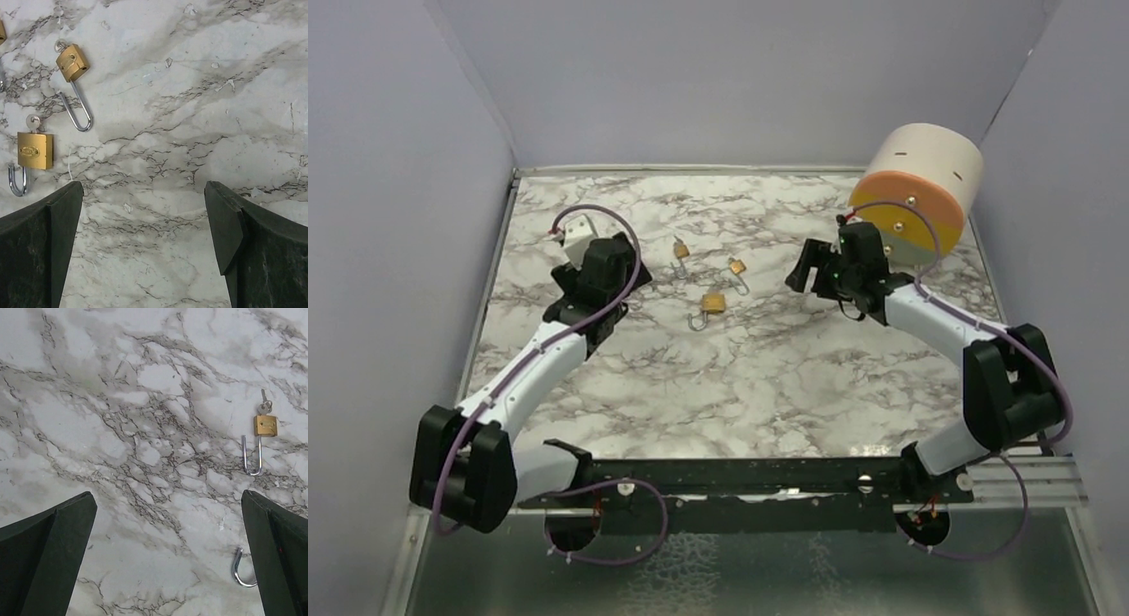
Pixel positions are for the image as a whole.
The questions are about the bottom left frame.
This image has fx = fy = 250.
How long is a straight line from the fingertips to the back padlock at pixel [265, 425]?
approximately 226 mm
